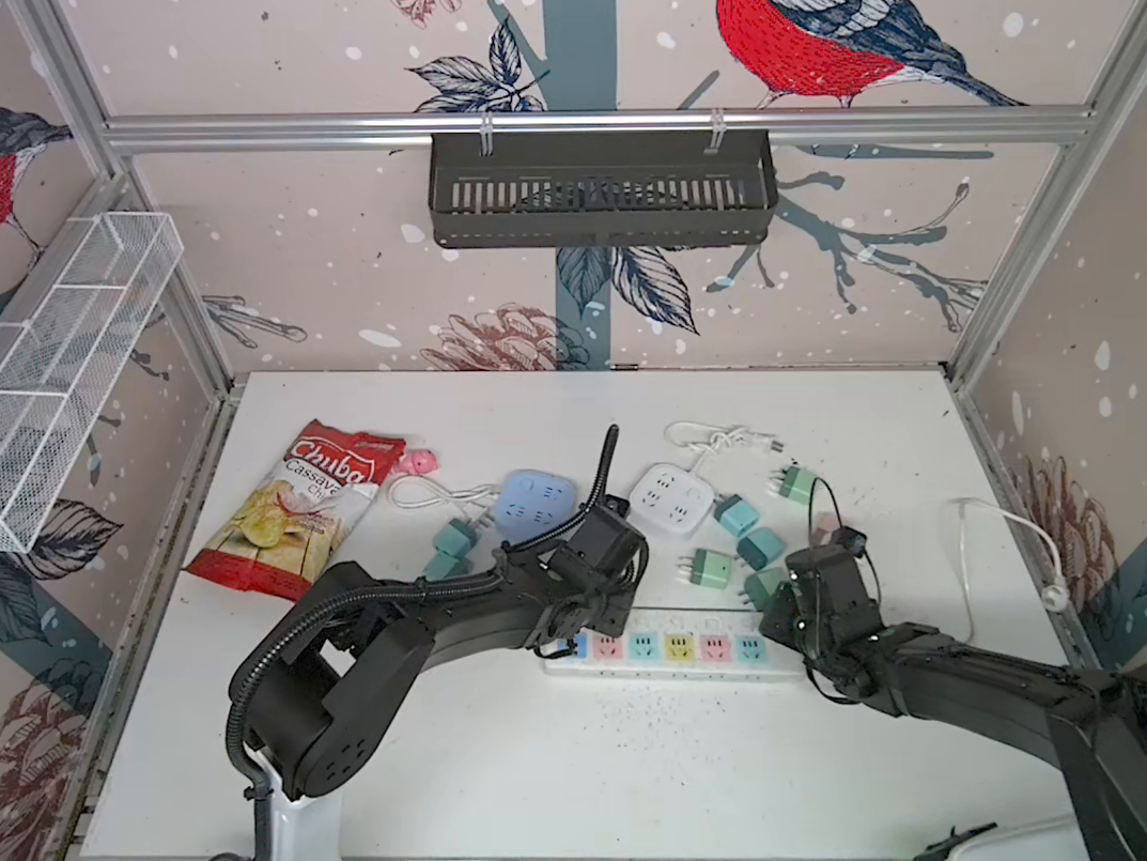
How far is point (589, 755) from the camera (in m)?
0.86
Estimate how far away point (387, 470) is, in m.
1.07
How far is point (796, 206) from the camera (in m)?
1.06
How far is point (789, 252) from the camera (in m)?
1.12
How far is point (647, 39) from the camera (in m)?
0.90
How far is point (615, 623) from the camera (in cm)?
85.4
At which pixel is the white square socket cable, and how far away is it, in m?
(708, 439), 1.129 m
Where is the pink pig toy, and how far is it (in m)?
(418, 462), 1.102 m
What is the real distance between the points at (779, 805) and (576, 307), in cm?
72.8
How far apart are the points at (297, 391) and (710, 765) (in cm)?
82.1
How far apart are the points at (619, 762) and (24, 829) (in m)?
0.64
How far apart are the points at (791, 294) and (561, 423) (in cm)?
39.7
